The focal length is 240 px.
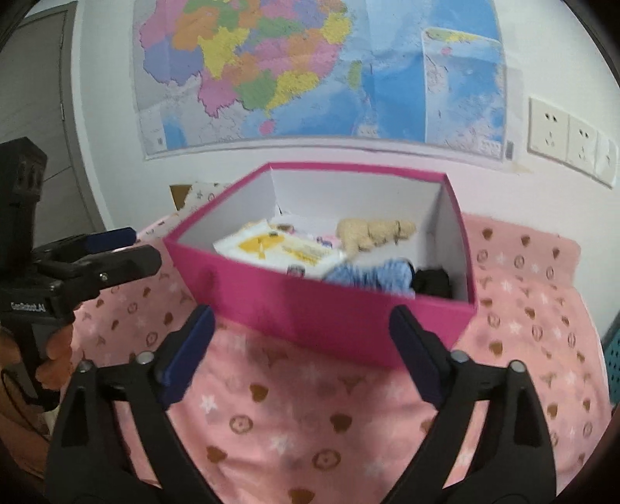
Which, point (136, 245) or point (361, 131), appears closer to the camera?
point (361, 131)

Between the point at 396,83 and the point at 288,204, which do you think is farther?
the point at 288,204

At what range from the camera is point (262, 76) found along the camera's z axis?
34.8 cm

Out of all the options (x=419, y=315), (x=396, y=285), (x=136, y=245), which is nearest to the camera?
(x=419, y=315)

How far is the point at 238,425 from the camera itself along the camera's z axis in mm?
156

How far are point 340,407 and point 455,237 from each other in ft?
0.644

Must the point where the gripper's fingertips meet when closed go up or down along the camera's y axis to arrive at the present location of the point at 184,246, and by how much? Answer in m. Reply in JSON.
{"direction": "up", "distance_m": 0.033}

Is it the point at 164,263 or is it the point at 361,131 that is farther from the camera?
the point at 164,263

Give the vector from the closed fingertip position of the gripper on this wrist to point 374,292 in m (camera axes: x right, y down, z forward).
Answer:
(0.045, -0.006, 0.013)

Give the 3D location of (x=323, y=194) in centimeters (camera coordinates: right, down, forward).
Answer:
(3.8, -8.2, 38.9)

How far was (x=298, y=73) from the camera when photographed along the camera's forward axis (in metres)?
0.320

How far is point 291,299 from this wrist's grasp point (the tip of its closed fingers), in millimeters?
54

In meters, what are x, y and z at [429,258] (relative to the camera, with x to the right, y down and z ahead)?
(0.181, 0.021, 0.300)

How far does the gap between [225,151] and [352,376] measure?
48.0 centimetres

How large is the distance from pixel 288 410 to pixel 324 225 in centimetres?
29.3

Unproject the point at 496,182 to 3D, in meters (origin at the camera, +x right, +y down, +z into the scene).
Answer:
(0.304, -0.095, 0.267)

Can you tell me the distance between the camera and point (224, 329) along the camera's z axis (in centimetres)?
25.1

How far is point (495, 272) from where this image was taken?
0.264 m

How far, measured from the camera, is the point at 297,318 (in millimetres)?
196

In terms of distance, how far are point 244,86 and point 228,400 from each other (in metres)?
0.483

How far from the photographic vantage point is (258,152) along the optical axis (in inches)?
17.39

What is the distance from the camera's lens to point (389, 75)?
265 millimetres

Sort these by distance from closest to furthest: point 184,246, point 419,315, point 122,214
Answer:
1. point 419,315
2. point 184,246
3. point 122,214

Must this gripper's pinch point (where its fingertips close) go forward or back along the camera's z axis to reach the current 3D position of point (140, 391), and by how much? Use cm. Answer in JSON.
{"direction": "back", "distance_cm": 8.0}

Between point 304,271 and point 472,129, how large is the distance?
313 mm

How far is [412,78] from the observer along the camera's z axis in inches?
9.92

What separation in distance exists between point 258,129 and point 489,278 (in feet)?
1.526
